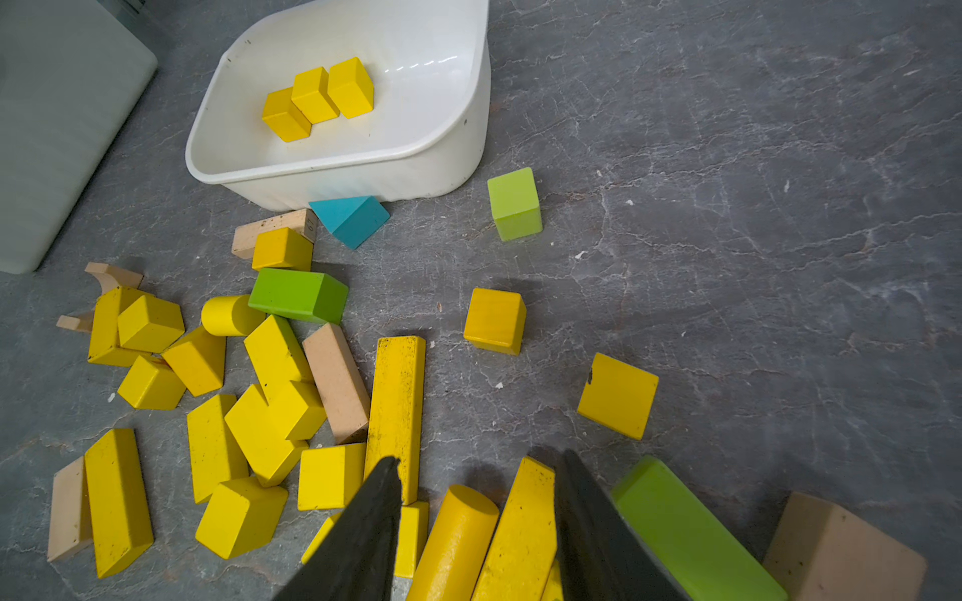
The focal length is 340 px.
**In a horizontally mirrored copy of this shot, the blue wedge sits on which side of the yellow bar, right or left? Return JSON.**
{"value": "right"}

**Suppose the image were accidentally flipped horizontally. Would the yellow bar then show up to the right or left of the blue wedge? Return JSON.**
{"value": "left"}

